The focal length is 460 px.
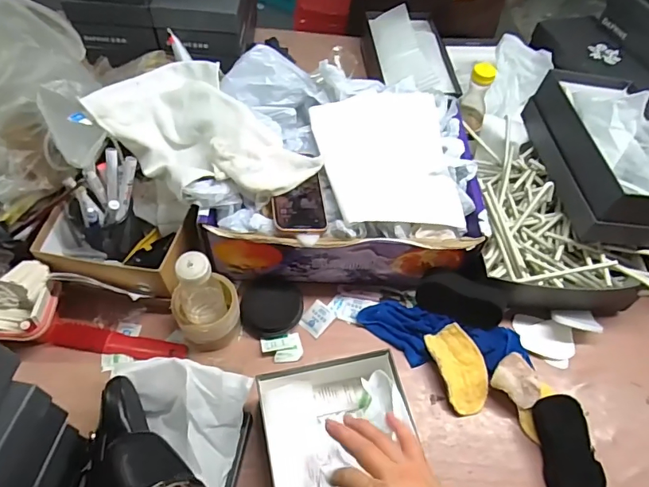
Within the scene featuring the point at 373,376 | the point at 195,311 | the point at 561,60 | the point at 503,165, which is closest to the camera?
the point at 373,376

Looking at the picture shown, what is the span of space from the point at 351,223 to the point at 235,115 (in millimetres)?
225

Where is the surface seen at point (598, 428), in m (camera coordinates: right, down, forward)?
(0.386, 0.260, 0.645)

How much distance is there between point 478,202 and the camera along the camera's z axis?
2.178ft

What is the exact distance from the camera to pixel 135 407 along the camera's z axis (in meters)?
0.573

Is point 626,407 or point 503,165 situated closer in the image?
point 626,407

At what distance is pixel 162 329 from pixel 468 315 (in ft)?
1.510

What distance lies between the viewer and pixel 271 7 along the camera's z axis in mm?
2555

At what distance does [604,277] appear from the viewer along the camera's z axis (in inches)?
26.32

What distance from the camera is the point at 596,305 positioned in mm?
708

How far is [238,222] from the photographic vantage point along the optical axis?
635 mm

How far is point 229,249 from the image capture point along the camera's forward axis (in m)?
0.665

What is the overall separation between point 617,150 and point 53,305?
829 millimetres

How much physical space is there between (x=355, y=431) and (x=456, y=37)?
965 mm

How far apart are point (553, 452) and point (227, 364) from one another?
0.458 m

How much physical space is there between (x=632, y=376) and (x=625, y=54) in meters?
0.707

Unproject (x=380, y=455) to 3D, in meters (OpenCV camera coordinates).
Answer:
(0.048, 0.180, 0.388)

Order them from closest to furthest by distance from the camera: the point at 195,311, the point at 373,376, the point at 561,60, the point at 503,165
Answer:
the point at 373,376 < the point at 195,311 < the point at 503,165 < the point at 561,60

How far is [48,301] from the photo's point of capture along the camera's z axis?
2.104 ft

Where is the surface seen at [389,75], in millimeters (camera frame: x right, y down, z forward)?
(127, -329, 900)

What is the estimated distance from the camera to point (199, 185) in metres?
0.627

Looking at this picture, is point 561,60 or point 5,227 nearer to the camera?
point 5,227

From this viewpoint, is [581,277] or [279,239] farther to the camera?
[581,277]
